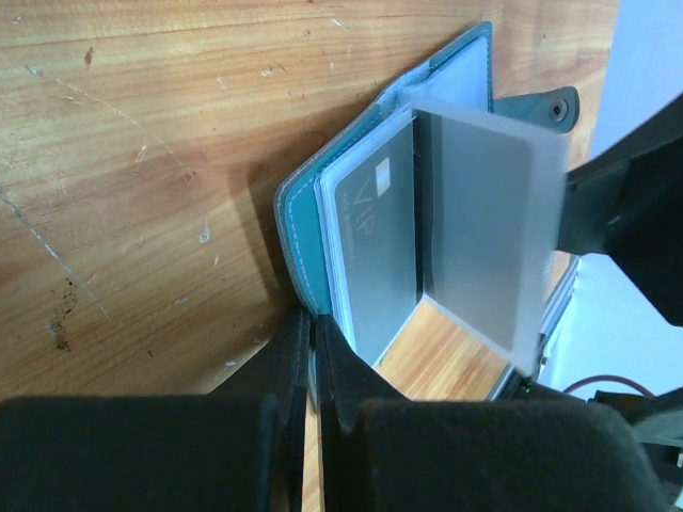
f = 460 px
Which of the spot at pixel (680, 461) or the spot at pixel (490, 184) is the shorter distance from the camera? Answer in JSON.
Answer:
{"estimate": "spot at pixel (490, 184)"}
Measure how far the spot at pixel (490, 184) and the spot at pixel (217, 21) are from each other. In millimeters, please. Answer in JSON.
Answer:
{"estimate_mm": 92}
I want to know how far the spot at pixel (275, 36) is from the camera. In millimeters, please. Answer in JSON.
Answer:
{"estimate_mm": 117}
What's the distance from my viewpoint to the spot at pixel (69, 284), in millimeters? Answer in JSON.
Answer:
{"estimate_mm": 88}
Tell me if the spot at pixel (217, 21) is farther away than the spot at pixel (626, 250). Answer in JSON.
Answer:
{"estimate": false}
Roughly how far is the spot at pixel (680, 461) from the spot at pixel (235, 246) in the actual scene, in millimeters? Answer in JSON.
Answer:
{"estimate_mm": 423}
